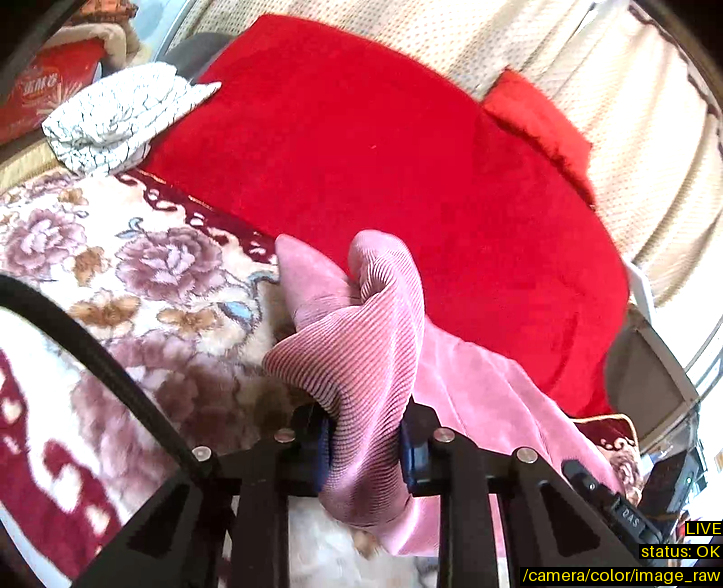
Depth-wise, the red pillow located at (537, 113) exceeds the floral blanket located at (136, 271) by 11.9 inches.
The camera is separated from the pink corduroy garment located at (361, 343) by 3.6 inches.
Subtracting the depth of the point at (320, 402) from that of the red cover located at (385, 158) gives 14.0 inches.
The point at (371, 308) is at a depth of 4.0 inches.
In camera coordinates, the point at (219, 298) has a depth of 9.7 inches.
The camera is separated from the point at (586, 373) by 21.7 inches.
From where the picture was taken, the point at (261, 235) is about 15.1 inches away.
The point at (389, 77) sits 17.0 inches from the camera.
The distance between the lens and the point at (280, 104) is 16.1 inches.
